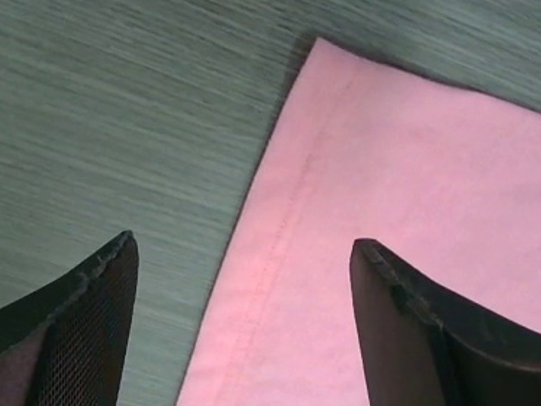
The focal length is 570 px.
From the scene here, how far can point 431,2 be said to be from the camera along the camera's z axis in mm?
187

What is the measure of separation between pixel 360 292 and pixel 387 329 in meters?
0.026

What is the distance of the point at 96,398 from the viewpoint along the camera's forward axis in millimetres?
111

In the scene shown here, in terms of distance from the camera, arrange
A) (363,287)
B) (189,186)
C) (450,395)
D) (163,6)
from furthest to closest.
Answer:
(189,186) > (163,6) > (363,287) > (450,395)

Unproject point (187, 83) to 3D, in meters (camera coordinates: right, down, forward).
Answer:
(-0.029, -0.042, 0.197)

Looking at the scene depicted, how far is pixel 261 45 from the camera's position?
192 mm

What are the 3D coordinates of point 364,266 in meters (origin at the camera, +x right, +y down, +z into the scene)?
(0.022, 0.015, 0.135)

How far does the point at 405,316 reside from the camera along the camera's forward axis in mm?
100

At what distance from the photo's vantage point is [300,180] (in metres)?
0.214

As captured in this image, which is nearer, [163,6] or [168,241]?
[163,6]

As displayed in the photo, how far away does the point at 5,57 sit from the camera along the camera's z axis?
0.191 meters

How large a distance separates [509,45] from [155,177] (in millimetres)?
134

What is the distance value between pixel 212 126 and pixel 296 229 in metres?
0.052

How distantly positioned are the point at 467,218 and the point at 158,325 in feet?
0.436

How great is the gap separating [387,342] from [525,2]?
13.6 centimetres

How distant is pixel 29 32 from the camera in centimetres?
18.7

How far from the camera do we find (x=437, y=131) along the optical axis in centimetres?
20.5

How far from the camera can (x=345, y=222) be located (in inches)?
8.73

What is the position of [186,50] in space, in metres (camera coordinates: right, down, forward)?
(-0.029, -0.052, 0.192)

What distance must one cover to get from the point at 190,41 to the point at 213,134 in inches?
1.33

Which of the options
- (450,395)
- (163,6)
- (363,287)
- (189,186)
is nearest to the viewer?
(450,395)

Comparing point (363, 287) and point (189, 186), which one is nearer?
point (363, 287)

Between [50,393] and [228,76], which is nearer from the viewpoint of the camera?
[50,393]
